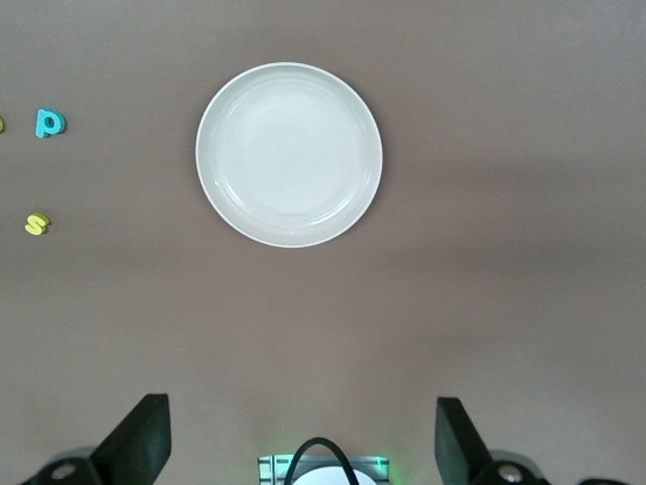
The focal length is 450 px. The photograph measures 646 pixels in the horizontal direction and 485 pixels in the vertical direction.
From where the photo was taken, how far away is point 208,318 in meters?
0.58

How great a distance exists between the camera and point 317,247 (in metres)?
0.54

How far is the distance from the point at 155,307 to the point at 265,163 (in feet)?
0.79

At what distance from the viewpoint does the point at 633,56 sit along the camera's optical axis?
0.46 meters

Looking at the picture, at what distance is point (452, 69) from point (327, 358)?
1.258 feet

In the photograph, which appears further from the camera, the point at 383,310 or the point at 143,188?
the point at 383,310

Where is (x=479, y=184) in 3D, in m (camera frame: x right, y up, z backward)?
(0.179, 0.067, -0.510)

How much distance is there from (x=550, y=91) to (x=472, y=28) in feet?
0.36

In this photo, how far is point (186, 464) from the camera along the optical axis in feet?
2.22

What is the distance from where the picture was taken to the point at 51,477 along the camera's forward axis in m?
0.10

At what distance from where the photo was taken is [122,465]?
11.8 centimetres

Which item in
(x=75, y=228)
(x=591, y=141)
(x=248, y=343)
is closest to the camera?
(x=591, y=141)

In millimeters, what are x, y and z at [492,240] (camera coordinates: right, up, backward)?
(203, 3, -535)

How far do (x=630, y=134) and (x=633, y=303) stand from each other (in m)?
0.22

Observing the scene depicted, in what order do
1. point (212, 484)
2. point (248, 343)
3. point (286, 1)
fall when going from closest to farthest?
1. point (286, 1)
2. point (248, 343)
3. point (212, 484)

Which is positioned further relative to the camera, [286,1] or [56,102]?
[56,102]

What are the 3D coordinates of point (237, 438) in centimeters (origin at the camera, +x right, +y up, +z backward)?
(-12.3, -28.5, -65.7)

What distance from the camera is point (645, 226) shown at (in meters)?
0.52

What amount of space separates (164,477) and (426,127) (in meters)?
0.63

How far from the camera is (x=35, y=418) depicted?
652mm

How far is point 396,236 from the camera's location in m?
0.54

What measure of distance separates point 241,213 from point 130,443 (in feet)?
1.34

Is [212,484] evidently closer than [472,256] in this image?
No
